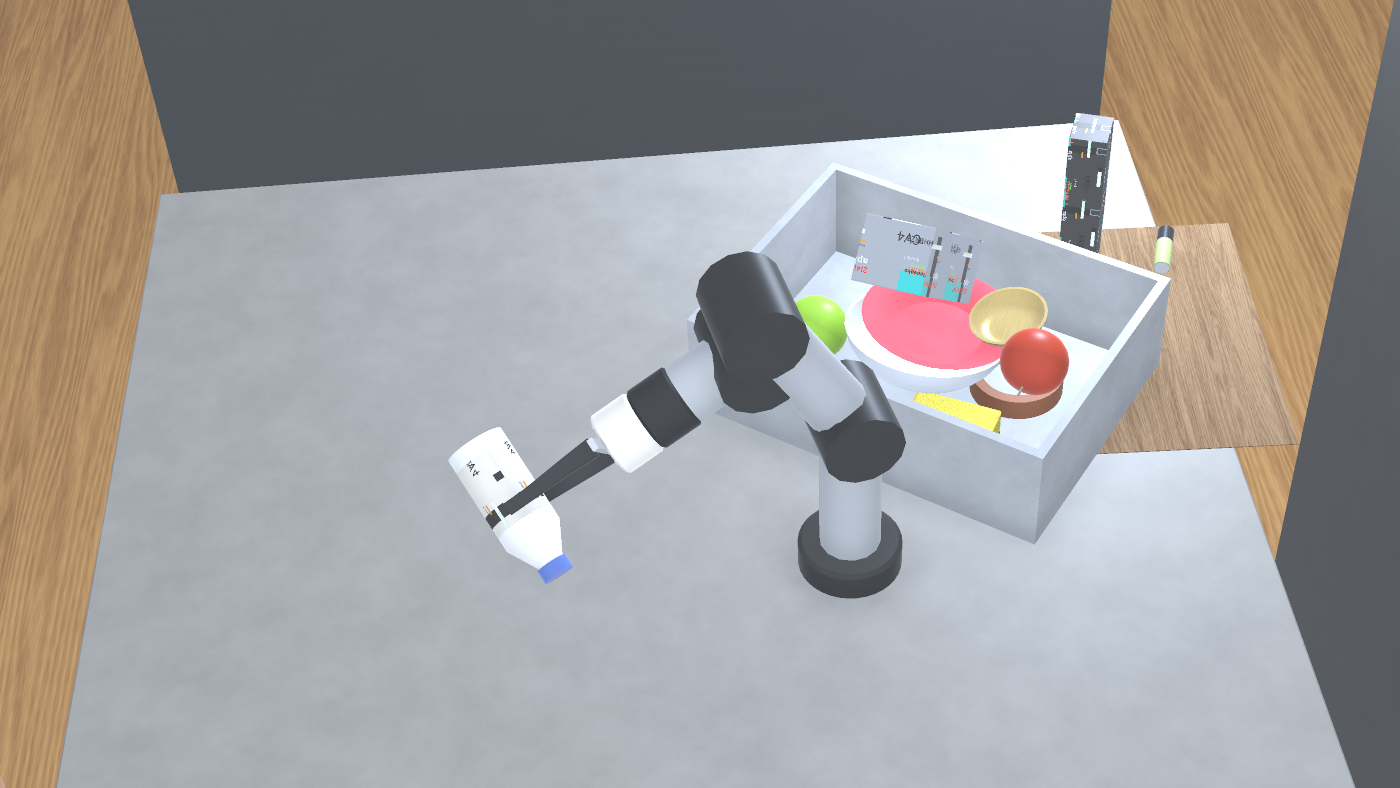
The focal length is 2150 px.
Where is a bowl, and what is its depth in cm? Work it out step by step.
Location: (1007, 314)
Endpoints: (972, 331), (1042, 298)
Apparent span = √((1042 - 972)² + (331 - 298)²) = 77 px
True span ≈ 8.0 cm
Depth = focal length · true span / apparent span = 2150 · 8.0 / 77 = 223.4 cm
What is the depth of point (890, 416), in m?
1.94
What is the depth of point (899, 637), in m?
2.04
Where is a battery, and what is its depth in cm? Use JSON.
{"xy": [1163, 249], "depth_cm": 240.4}
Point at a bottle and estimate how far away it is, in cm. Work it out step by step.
Location: (497, 485)
Endpoints: (471, 440), (559, 576)
Apparent span = √((559 - 471)² + (576 - 440)²) = 162 px
True span ≈ 14.4 cm
Depth = focal length · true span / apparent span = 2150 · 14.4 / 162 = 191.1 cm
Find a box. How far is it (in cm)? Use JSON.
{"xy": [1086, 181], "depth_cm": 232.3}
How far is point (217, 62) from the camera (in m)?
2.61
